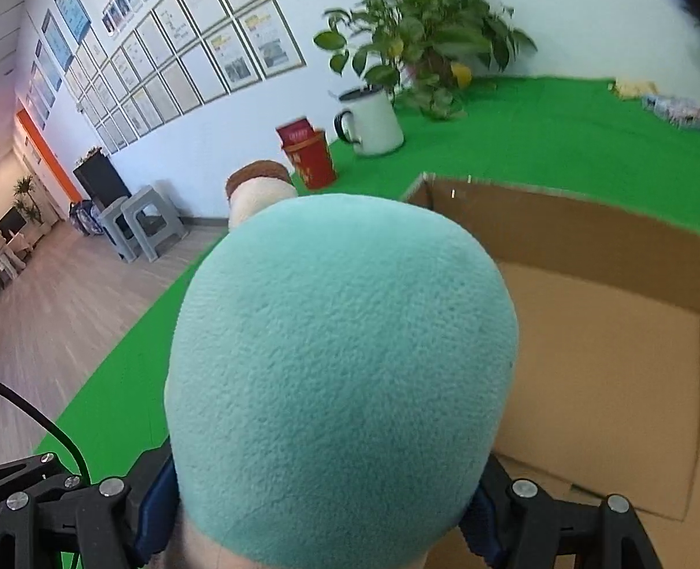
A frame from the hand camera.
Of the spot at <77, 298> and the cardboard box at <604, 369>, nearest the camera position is the cardboard box at <604, 369>.
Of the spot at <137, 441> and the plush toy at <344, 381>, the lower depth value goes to the plush toy at <344, 381>.
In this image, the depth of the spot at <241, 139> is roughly 1.458 m.
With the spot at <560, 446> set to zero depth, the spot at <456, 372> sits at -0.096 m.
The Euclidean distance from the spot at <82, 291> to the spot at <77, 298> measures 0.085 m.
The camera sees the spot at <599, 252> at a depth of 0.213 m.
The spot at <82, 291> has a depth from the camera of 2.363 m.
